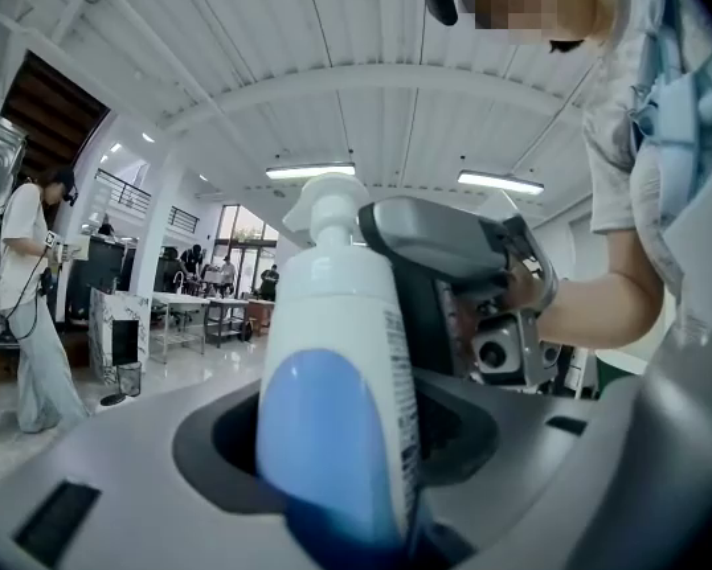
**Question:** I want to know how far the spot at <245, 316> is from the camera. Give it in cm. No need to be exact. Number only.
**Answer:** 346

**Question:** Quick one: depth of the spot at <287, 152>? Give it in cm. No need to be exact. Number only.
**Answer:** 225

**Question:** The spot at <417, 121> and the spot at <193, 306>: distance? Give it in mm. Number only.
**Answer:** 3462

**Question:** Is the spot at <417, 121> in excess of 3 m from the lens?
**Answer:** Nope

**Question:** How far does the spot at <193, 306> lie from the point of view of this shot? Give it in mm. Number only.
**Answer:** 2143

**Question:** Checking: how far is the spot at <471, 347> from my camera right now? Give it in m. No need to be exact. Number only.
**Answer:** 0.13

